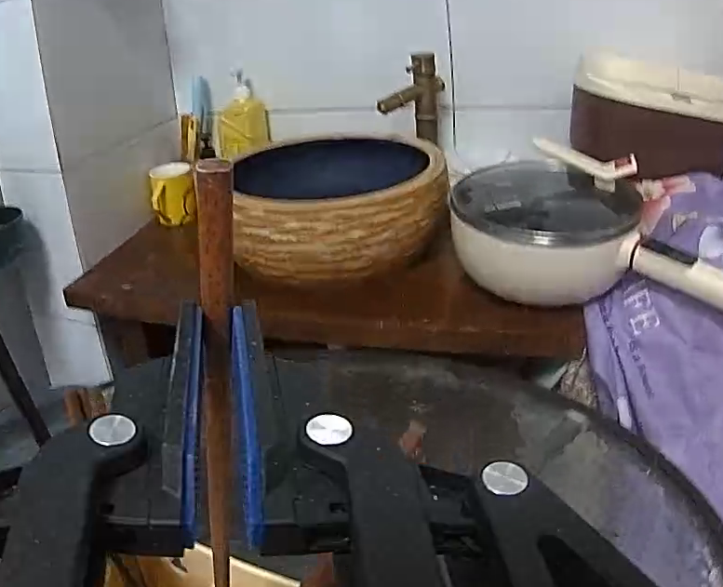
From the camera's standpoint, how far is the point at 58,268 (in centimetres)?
91.6

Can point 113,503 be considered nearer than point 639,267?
Yes

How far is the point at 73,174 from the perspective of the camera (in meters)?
0.852

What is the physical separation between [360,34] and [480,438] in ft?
2.564

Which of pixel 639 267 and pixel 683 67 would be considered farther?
pixel 683 67

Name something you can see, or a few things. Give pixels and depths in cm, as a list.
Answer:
- brown wooden chopstick [216, 240]: 12.7 cm

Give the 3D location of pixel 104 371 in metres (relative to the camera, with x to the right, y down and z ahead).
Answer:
(-0.477, 0.164, 1.013)

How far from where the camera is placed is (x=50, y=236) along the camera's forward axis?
2.907 ft

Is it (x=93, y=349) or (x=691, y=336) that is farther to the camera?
(x=93, y=349)

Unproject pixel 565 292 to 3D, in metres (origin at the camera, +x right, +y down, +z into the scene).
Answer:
(0.265, 0.009, 0.712)

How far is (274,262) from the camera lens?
79.3 centimetres

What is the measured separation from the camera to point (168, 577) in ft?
0.985

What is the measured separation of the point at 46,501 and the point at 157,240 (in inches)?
39.92

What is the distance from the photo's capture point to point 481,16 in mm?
957

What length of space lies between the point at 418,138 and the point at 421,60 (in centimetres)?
14.0

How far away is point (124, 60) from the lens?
3.068 feet

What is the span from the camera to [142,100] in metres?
1.019

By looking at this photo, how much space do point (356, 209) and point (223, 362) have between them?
631 millimetres
